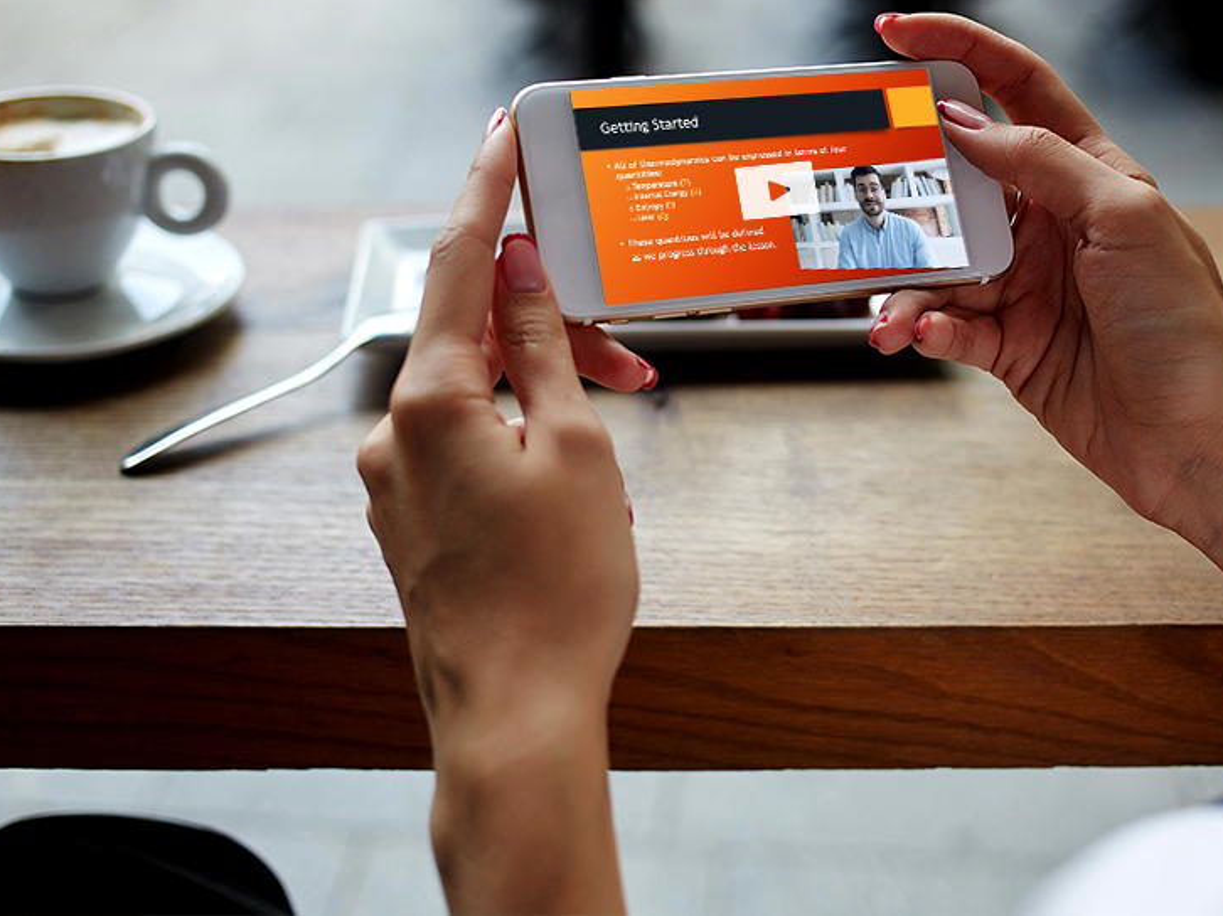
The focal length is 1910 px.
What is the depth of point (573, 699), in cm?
45.7
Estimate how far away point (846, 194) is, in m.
0.601
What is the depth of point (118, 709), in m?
0.568
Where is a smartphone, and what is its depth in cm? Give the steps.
Position in the image: (753, 186)
Edges: (524, 196), (999, 186)
Apparent size = sqrt((999 - 524)**2 + (196 - 186)**2) = 475 px
Actual size ~ 14.8 cm
Distance from the camera = focal length * actual size / apparent size = 1910 * 14.8 / 475 = 59.5 cm
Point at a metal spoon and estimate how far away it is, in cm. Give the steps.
Position in the image: (277, 389)
Edges: (118, 468), (413, 314)
Apparent size = sqrt((413 - 118)**2 + (468 - 314)**2) = 333 px
Actual size ~ 11.6 cm
Distance from the camera = focal length * actual size / apparent size = 1910 * 11.6 / 333 = 66.5 cm
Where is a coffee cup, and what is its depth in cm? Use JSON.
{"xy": [64, 182], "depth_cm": 68.5}
